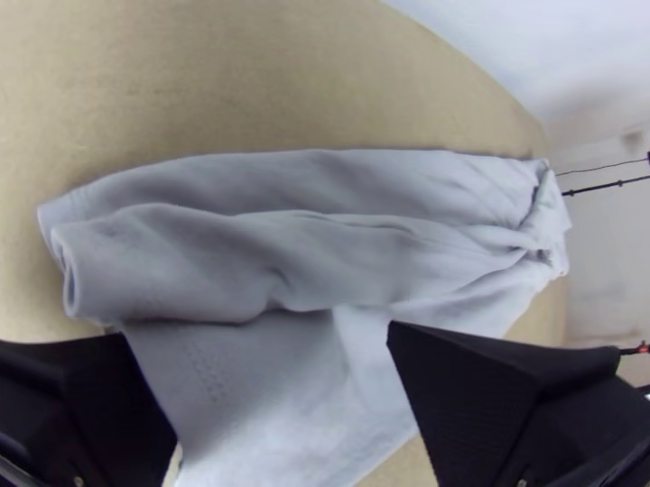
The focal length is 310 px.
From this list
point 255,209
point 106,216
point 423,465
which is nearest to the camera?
point 106,216

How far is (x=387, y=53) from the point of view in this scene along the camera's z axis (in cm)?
21.0

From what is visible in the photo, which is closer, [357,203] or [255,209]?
[255,209]

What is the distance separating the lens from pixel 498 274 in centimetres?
23.7

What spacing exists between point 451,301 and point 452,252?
3.7 centimetres

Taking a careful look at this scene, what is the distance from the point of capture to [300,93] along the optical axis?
152 millimetres

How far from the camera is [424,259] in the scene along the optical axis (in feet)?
0.56

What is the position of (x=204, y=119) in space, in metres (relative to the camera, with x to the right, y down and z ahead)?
(-0.050, -0.053, 0.118)

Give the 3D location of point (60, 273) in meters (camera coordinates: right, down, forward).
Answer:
(-0.090, 0.010, 0.078)

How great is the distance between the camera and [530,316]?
36.7 centimetres

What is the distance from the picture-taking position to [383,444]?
0.487 ft

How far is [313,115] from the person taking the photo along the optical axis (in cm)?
15.5

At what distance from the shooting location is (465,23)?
31.4 centimetres

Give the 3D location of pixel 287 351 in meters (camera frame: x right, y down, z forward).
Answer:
(-0.014, 0.042, 0.117)

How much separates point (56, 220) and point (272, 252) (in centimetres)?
8.0

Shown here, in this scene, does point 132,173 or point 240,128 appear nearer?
point 132,173

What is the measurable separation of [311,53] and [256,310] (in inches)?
5.82

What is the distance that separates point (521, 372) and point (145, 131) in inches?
5.44

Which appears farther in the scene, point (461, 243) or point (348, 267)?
point (461, 243)

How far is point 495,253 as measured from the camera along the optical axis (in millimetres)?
221

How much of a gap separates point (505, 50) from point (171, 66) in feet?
1.69

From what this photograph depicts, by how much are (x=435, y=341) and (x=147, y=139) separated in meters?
0.12

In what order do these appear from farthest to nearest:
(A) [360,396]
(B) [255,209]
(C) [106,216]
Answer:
(A) [360,396]
(B) [255,209]
(C) [106,216]
